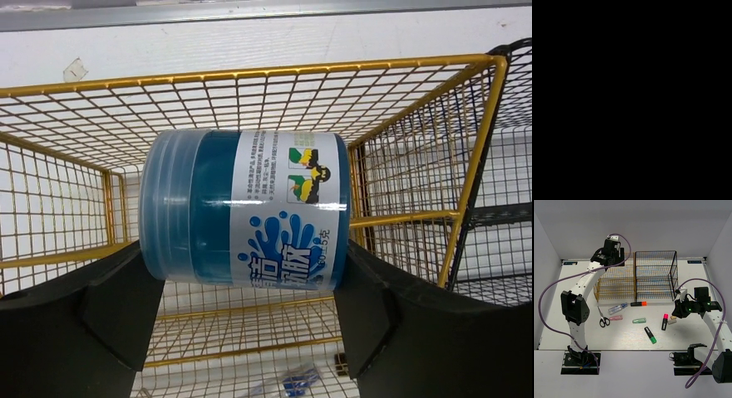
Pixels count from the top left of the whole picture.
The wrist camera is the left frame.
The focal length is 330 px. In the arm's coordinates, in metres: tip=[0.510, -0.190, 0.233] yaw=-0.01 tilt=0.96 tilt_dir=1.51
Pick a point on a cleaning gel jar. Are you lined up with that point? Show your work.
Cleaning gel jar: pixel (245, 219)
Spot straight below the gripper: (247, 238)
Offset right in the picture ≈ -0.002 m
Offset up in the picture ≈ 0.007 m
Picture right, in the arm's axes = (cos(yaw), sin(yaw)) = (cos(-0.01), sin(-0.01)) = (1.000, -0.010)
Picture up, in the arm's axes = (-sin(yaw), cos(yaw)) = (0.010, 1.000)
Move = offset right × picture right + offset up × picture up = -0.002 × (1.000, -0.010) + 0.007 × (0.010, 1.000) = (-0.002, 0.007) m
New position = tip + move = (0.510, -0.190) + (-0.002, 0.007) = (0.508, -0.183) m
Length of the move = √((-0.002)² + 0.007²) = 0.007 m
Lined up (within 0.02 m)? 0.007 < 0.02, so yes
